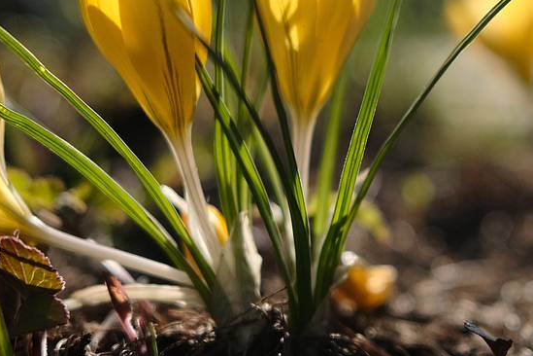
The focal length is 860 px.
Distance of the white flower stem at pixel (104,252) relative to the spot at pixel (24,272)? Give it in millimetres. ~15 millimetres
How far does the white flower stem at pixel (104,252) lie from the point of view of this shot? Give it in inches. The camera is 6.5 inches from the white flower stem at pixel (104,252).
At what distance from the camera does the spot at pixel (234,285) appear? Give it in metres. The spot at pixel (234,285) sits about 0.170 metres away.
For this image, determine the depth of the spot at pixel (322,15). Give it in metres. Looks like 0.166 metres.
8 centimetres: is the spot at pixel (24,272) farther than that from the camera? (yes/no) Yes.
